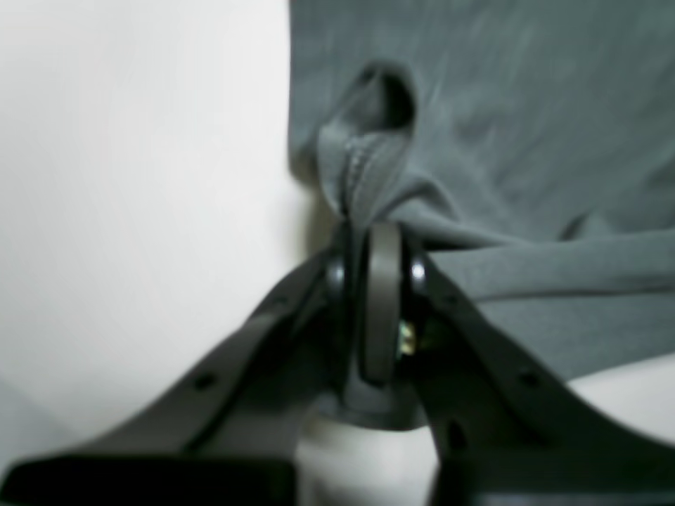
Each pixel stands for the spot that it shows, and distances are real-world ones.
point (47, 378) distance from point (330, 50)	204mm
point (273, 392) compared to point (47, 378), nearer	Point (273, 392)
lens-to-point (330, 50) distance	153mm
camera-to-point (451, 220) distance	156mm
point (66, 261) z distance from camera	184mm
